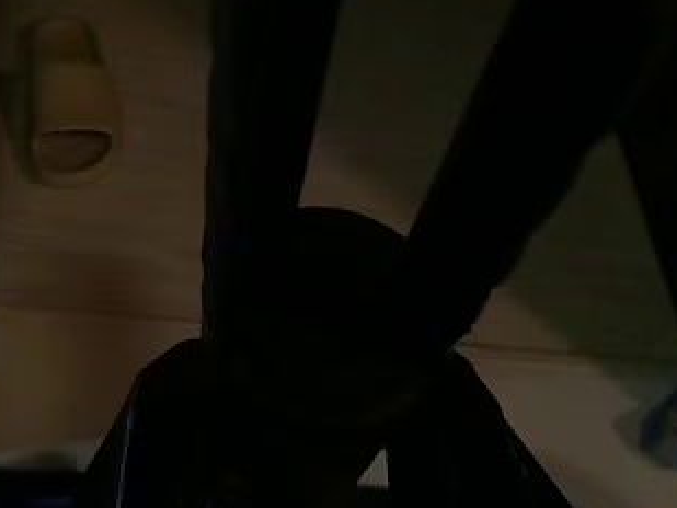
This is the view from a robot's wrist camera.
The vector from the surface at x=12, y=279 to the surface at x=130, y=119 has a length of 22.5 centimeters.
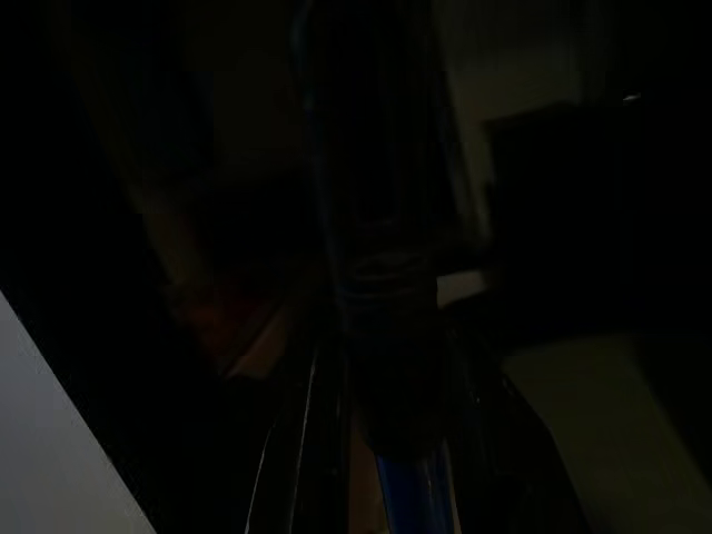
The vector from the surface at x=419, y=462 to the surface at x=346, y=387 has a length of 3.3 centimeters.
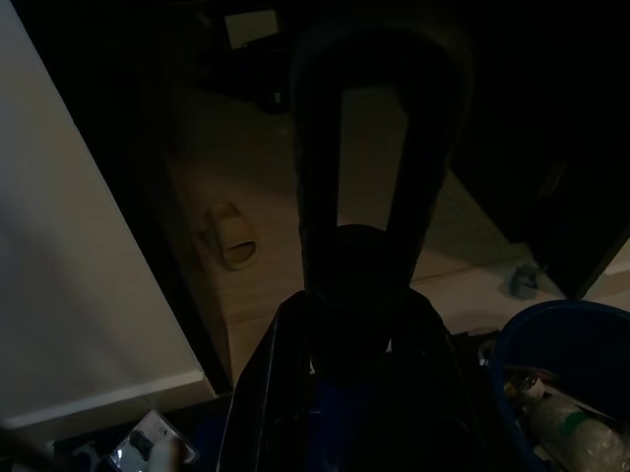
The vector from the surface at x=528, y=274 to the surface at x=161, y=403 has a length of 78.1 centimeters.
